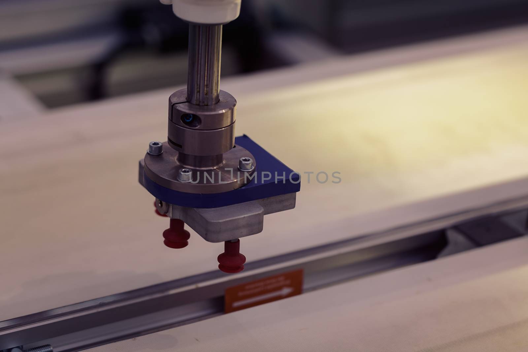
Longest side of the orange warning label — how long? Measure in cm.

5.5 centimeters

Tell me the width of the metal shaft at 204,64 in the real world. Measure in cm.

1.7 centimeters

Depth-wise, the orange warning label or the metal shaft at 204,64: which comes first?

The metal shaft

